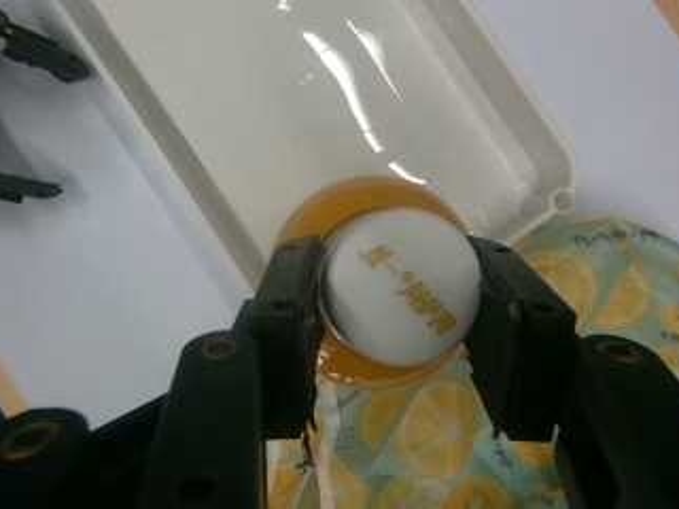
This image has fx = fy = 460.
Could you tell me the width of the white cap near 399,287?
~3.2 cm.
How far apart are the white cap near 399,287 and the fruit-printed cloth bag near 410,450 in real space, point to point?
~14.7 cm.
